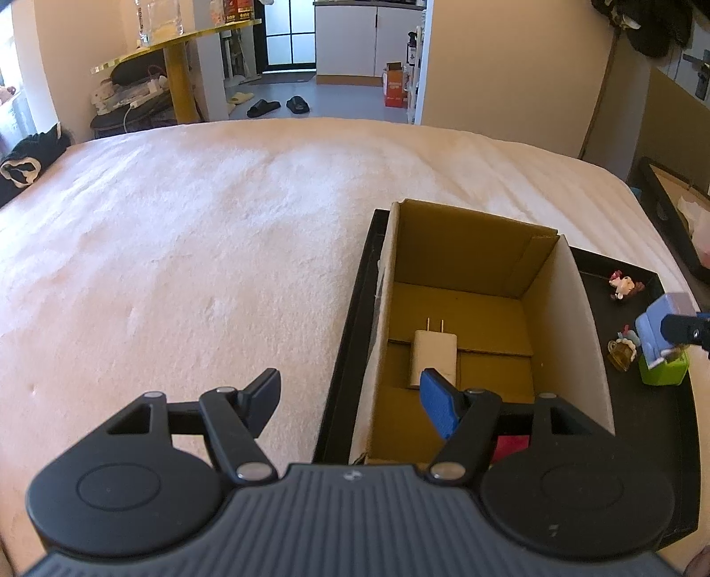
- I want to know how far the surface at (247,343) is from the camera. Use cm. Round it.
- 29 cm.
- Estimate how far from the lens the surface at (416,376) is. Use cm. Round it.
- 25 cm.
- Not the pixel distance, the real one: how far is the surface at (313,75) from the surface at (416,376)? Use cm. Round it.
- 318 cm.
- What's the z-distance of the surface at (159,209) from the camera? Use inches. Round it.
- 18 in.
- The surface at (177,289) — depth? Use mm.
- 336 mm.
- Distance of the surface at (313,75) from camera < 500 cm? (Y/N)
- Y.
